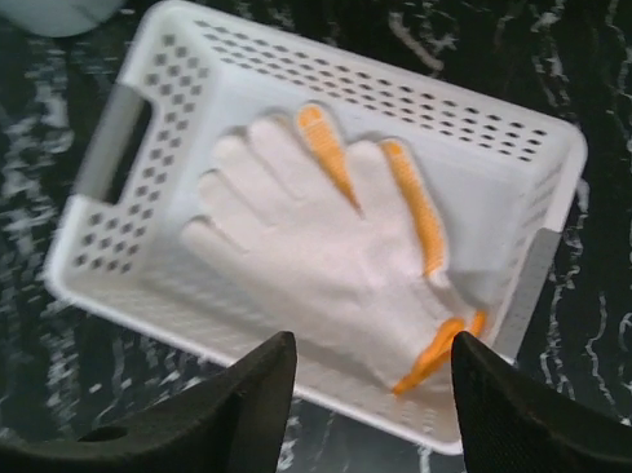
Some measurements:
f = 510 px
If one sentence says the basket at (204,70) is not left of centre and another says the basket at (204,70) is not right of centre, which sentence is correct, the second or the first? Answer: The second.
After spinning the image a half circle, would the basket at (204,70) lie left or right of centre? Answer: Right.
